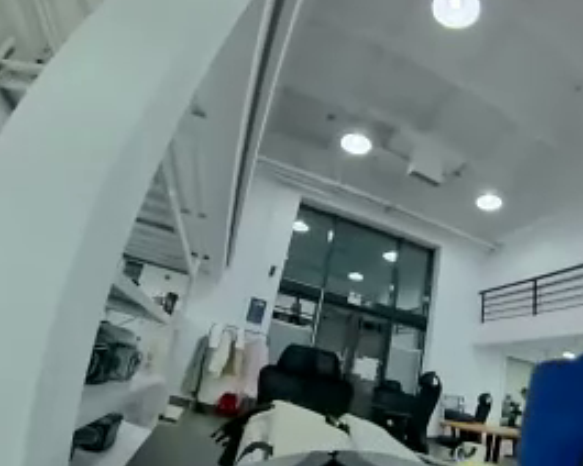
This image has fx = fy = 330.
Q1. What distance separates the surface at (x=361, y=143) from the surface at (x=346, y=289)?
1) 397 cm 2) 195 cm 3) 278 cm 4) 137 cm
A1. 3

Q2. What's the range from the camera to the surface at (x=520, y=117)?
1) 964 cm 2) 480 cm
A2. 2

Q3. For the surface at (x=346, y=154) and the surface at (x=361, y=143), whose distance to the camera is larger?
1) the surface at (x=346, y=154) 2) the surface at (x=361, y=143)
A3. 1

Q4. Need depth of the surface at (x=346, y=289) from the camera.
1) 645 cm 2) 414 cm
A4. 1

Q5. Depth to the surface at (x=476, y=381), please.
1) 1236 cm 2) 847 cm 3) 580 cm 4) 398 cm
A5. 3

Q6. What distance is there between the surface at (x=551, y=278) and the surface at (x=377, y=357)?
1) 764 cm 2) 371 cm 3) 1570 cm 4) 181 cm
A6. 2

